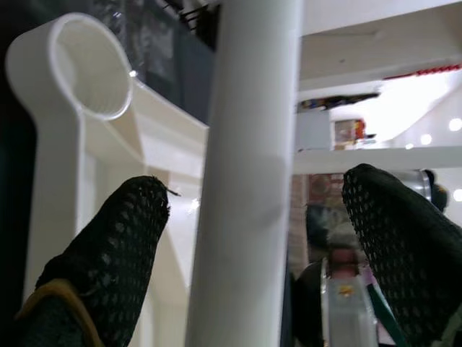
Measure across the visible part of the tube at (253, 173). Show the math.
Physical size ≈ 2.6 cm
Opposite edges: (204, 170), (291, 177)
Size in pixels = sqrt((291 - 204)^2 + (177 - 170)^2) = 87 px
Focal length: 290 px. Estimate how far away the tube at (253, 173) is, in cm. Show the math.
Distance from the camera = focal length * physical size / size in pixels = 290 * 2.6 / 87 = 8.7 cm
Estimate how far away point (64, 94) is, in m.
0.148
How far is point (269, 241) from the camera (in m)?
0.077
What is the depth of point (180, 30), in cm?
35.1
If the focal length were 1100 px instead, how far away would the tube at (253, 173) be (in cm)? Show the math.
Distance from the camera = focal length * physical size / size in pixels = 1100 * 2.6 / 87 = 32.9 cm
